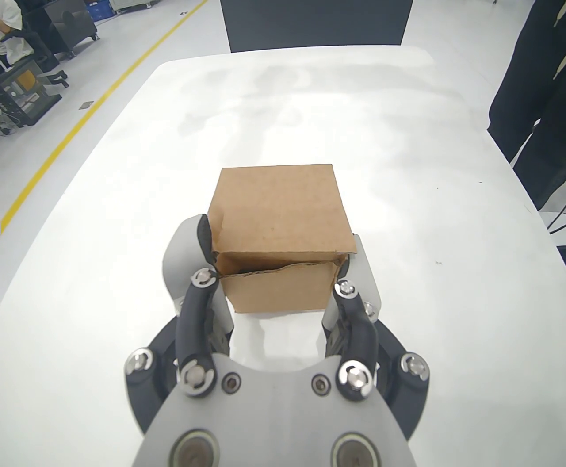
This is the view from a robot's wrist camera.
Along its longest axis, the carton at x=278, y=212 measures 10.6 cm.
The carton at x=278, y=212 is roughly 7.3 cm across.
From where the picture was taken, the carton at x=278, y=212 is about 12.4 cm away.
